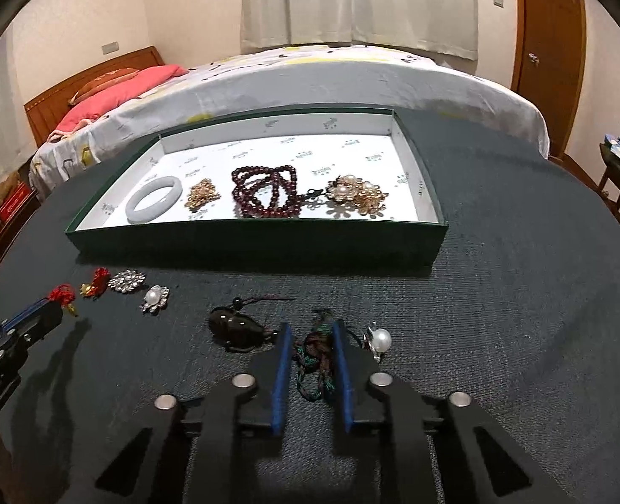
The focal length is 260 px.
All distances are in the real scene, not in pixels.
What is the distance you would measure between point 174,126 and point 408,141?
1.955ft

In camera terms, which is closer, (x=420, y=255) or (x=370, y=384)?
(x=370, y=384)

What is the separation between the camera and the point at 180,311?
0.145m

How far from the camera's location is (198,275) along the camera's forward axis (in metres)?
0.164

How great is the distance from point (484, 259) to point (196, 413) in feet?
0.608

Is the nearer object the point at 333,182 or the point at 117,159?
the point at 333,182

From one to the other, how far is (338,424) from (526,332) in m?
0.123

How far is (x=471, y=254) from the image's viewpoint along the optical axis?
15.6 centimetres

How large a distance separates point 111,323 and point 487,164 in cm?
39.7

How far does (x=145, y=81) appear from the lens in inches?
39.74

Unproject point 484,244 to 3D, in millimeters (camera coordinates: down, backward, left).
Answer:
(-7, -161, -129)

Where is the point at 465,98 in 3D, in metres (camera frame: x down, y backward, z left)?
(-0.329, -0.400, -0.323)

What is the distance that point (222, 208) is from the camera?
21.0 centimetres

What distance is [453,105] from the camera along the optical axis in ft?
1.366

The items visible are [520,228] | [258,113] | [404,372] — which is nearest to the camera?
[404,372]

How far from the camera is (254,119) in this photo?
29.3cm

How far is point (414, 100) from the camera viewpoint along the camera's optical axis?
434mm

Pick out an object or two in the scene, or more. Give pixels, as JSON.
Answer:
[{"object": "brown-green cord", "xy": [315, 359]}, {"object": "pearl ring", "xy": [378, 341]}]
